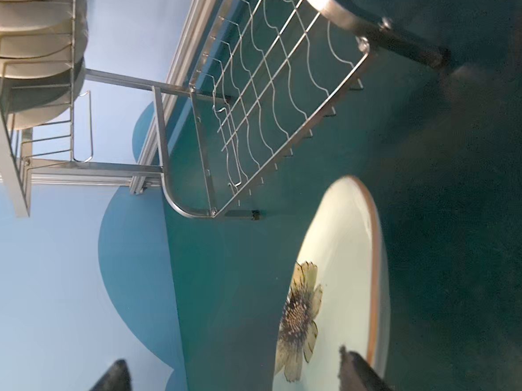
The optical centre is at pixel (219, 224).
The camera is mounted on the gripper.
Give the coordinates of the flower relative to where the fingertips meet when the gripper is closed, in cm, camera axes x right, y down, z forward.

5.4, 3.5, 13.4

